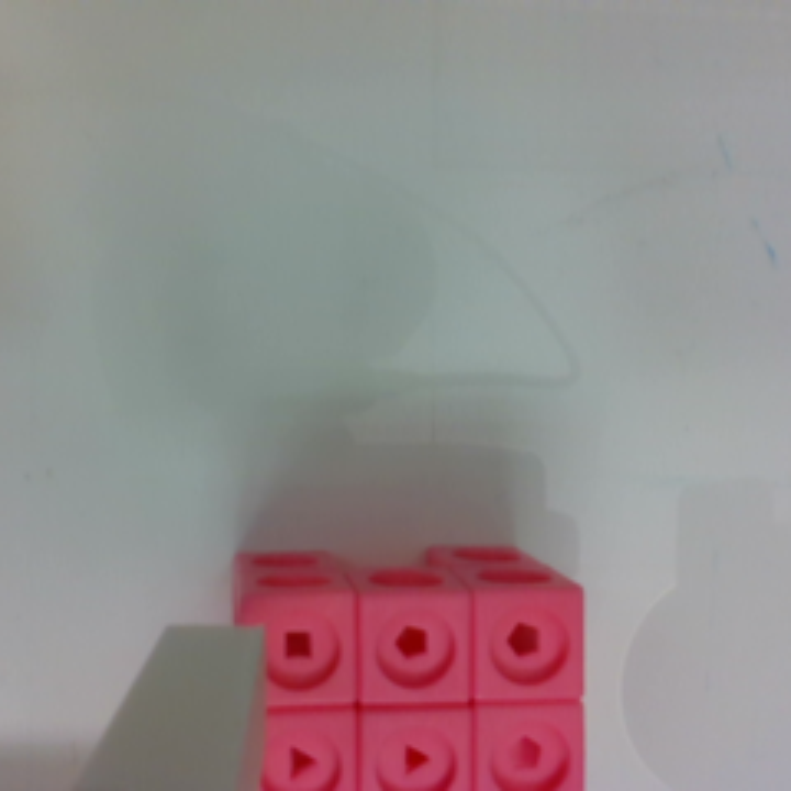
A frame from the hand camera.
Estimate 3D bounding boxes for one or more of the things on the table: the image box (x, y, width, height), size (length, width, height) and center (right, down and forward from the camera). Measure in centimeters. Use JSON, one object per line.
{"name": "pink linking cube block", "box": [234, 564, 122, 145], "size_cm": [2.0, 1.9, 3.9], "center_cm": [-2.0, 4.2, 18.8]}
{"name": "pink linking cube block", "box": [455, 567, 128, 135], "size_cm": [2.0, 2.0, 3.9], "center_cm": [1.9, 4.2, 19.6]}

